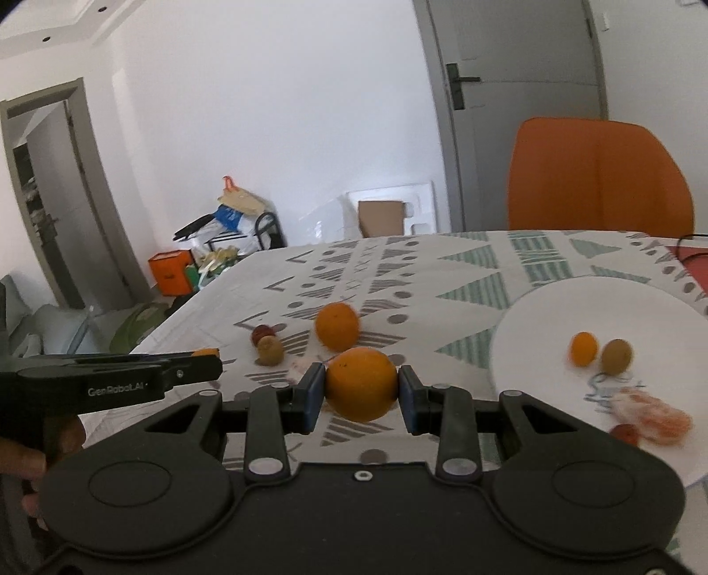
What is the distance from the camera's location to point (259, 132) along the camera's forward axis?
5.501 ft

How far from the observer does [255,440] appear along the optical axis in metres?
0.07

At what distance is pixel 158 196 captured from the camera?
2.10m

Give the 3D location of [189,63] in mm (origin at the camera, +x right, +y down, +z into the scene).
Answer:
(-1113, -1463, 1506)

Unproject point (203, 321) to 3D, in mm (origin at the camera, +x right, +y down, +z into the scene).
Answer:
(-212, 37, 401)

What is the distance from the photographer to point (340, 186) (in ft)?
5.70

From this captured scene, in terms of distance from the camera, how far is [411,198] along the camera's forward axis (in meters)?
1.65

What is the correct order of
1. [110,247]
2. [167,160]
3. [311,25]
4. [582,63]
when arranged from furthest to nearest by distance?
1. [110,247]
2. [167,160]
3. [311,25]
4. [582,63]

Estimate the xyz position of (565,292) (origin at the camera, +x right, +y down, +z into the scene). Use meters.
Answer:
(0.172, -0.001, 0.245)

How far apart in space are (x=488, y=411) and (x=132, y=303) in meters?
3.12

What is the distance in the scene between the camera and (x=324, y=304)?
1.217 feet

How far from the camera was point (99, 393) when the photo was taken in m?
0.12

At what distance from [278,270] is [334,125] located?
1363 mm

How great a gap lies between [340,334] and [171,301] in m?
2.48

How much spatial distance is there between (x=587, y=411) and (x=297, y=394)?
19.6 centimetres

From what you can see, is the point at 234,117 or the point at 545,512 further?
the point at 234,117

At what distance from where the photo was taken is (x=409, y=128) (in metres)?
1.48

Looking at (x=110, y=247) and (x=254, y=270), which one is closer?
(x=254, y=270)

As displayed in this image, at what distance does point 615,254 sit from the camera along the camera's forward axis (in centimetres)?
33.3

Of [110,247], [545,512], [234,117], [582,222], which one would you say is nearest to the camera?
[545,512]

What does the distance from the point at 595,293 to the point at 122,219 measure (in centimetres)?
291.7

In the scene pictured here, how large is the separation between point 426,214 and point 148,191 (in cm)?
208.7

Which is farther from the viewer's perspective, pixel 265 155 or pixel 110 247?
pixel 110 247
